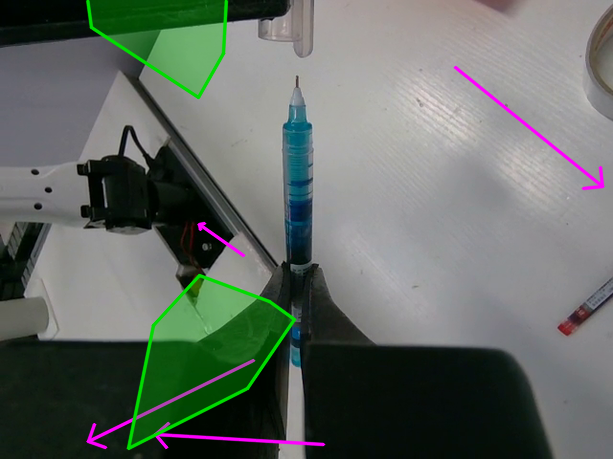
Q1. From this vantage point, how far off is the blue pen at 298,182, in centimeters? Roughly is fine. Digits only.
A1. 12

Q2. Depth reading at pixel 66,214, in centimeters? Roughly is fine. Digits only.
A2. 39

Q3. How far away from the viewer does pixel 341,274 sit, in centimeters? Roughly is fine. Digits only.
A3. 41

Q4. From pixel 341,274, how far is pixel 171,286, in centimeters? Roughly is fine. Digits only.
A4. 30

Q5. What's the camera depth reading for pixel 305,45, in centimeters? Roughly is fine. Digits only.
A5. 11

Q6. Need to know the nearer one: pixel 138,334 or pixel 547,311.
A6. pixel 547,311

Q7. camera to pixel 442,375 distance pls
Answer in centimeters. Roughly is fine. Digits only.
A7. 3

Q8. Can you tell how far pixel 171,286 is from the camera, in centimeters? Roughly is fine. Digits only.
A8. 57

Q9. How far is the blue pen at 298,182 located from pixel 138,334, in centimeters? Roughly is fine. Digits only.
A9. 61

